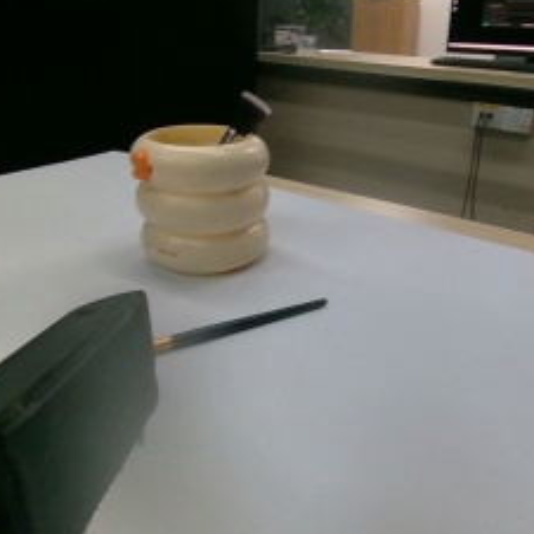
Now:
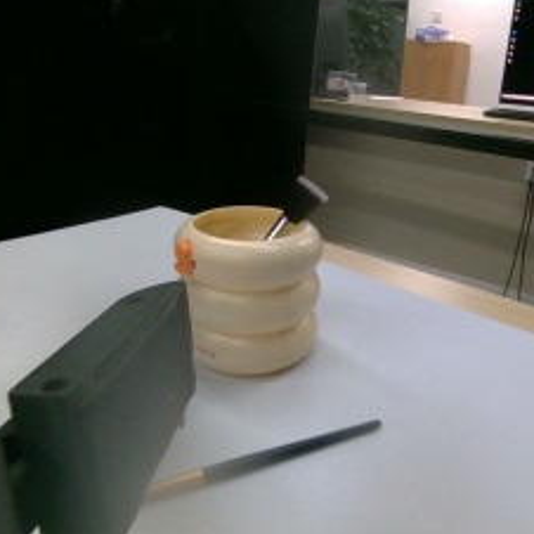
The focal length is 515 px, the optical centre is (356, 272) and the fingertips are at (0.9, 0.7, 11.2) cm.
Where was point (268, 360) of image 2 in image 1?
[223, 259]
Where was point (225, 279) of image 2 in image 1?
[180, 183]
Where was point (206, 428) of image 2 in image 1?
[171, 312]
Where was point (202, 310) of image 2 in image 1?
[160, 215]
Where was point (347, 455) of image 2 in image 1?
[298, 326]
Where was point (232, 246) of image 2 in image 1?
[184, 152]
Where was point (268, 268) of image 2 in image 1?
[218, 171]
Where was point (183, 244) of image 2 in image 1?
[138, 153]
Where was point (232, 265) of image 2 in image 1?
[186, 169]
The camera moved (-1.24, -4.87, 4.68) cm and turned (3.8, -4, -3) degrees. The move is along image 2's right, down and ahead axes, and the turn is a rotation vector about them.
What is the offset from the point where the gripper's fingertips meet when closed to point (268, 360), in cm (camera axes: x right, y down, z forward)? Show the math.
Same point in image 1: (223, 259)
Lens distortion: small
Corrected for the turn = (223, 259) rotated by (-3.8, 4, 3) degrees = (261, 287)
Parallax in y = 287 − 360 = -73 px
Pixels from centre = 287 − 272 = 15 px
Depth = (focal length × move down − pixels from centre × move ahead) / parallax = (515 × (-4.87) − 15 × 4.68) / (-73) = (-2508.05 − 70.2) / (-73) = -2578.25 / (-73) = 35.3 cm
Right of the camera = (x − centre x) × depth / focal length = (268 − 356) × 35.3 / 515 = -6.0 cm
Down from the camera = (y − centre y) × depth / focal length = (360 − 272) × 35.3 / 515 = 6.0 cm
From the fingertips = (right, down, depth) − fingertips = (-6.0, 6.0, 35.3) − (0.9, 0.7, 11.2) = (-6.9, 5.3, 24.1) cm
Would the fingertips close on that exact spot? no
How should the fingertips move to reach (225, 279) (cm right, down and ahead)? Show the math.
Same point in image 1: (180, 183)
Lens distortion: small
Corrected for the turn = (180, 183) rotated by (-3.8, 4, 3) degrees = (225, 211)
Parallax in y = 211 − 279 = -68 px
Pixels from centre = 211 − 272 = -61 px
Depth = (focal length × move down − pixels from centre × move ahead) / parallax = (515 × (-4.87) − (-61) × 4.68) / (-68) = (-2508.05 − (-285.48)) / (-68) = -2222.57 / (-68) = 32.7 cm
Right of the camera = (x − centre x) × depth / focal length = (225 − 356) × 32.7 / 515 = -8.3 cm
Down from the camera = (y − centre y) × depth / focal length = (279 − 272) × 32.7 / 515 = 0.4 cm
From the fingertips = (right, down, depth) − fingertips = (-8.3, 0.4, 32.7) − (0.9, 0.7, 11.2) = (-9.2, -0.3, 21.5) cm
Would the fingertips close on that exact spot? no
